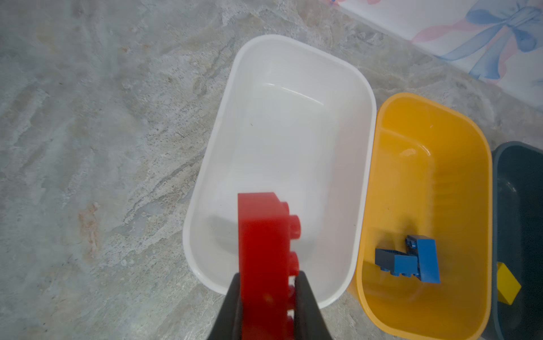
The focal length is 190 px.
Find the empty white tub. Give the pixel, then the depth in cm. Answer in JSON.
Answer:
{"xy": [223, 123], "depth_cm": 18.9}

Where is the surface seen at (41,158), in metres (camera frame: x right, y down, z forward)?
(-0.242, -0.016, 0.204)

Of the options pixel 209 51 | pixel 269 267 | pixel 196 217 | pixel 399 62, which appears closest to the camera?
pixel 269 267

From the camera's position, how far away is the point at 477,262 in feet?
0.717

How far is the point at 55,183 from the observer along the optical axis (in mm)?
203

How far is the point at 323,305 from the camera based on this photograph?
0.170 m

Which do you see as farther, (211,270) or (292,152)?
(292,152)

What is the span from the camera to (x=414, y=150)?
0.954 ft

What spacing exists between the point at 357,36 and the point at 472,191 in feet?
0.871

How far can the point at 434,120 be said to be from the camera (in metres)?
0.249

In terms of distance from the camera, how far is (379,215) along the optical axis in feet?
0.866

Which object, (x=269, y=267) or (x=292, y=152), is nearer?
(x=269, y=267)

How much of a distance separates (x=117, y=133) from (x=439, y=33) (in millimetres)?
516

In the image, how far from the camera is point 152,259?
0.686ft

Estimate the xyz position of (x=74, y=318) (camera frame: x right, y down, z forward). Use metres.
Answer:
(-0.192, 0.134, 0.189)

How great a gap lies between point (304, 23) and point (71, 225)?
1.271 feet

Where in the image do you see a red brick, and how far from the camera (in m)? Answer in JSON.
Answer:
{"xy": [264, 232], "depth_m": 0.071}

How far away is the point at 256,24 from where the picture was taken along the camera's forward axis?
0.277 metres

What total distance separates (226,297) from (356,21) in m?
0.403
